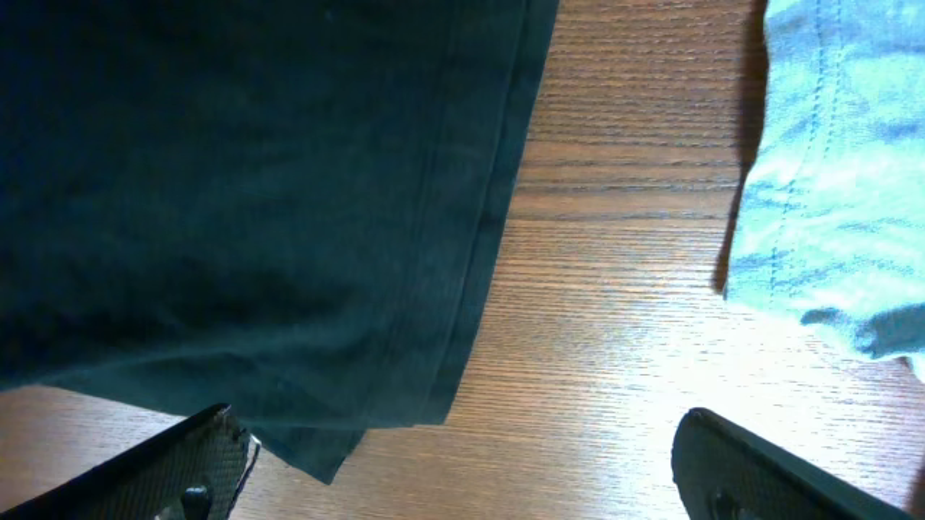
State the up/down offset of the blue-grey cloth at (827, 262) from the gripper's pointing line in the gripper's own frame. 0.002m up
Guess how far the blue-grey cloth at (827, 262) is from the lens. 0.164m
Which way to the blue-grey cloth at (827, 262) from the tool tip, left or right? Right
